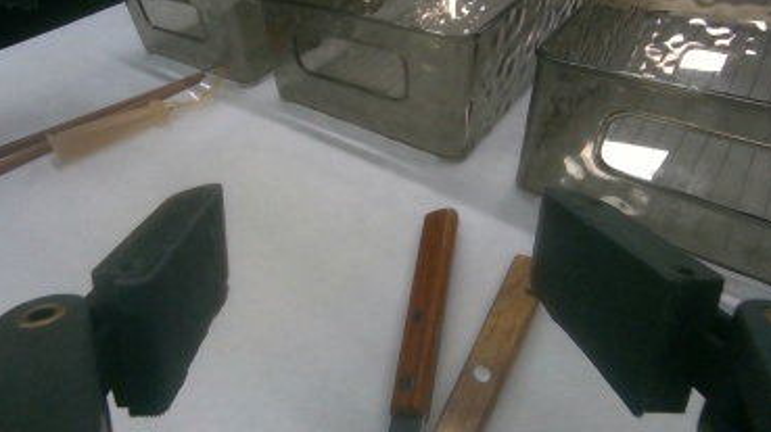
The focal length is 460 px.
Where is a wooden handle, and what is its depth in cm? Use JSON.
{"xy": [416, 366], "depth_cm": 16.2}
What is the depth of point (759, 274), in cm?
18.1
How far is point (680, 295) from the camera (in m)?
0.062
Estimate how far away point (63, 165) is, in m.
0.301
